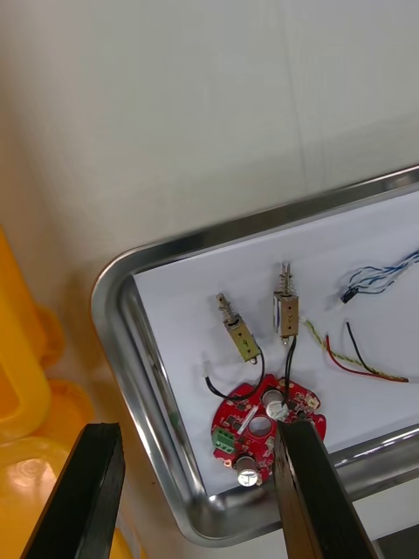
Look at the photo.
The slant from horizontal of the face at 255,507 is 69°.
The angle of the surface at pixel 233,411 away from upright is 79°.
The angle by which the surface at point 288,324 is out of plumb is 86°.
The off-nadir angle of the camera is 20°.
